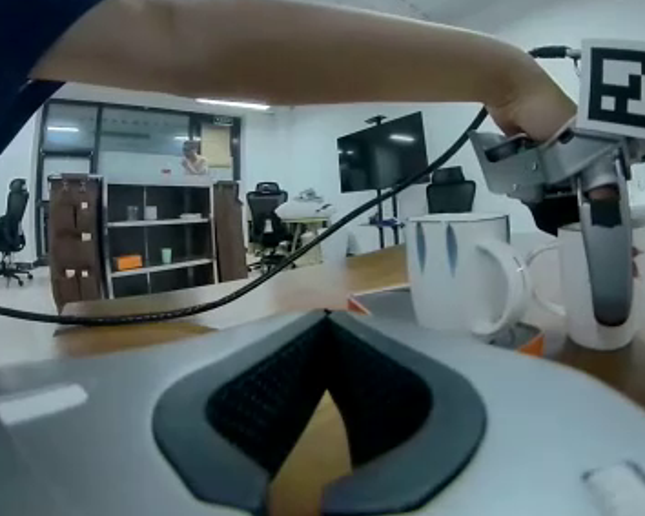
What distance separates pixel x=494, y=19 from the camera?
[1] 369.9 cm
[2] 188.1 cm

[2]

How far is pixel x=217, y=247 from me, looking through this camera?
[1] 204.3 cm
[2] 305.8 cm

[1]

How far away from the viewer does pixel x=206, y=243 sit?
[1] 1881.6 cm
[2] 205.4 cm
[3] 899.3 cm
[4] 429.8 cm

[2]

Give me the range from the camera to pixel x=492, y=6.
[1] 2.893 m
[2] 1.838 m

[2]

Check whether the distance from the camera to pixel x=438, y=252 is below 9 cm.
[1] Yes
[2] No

[2]

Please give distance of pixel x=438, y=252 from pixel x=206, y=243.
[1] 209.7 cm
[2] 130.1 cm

[1]

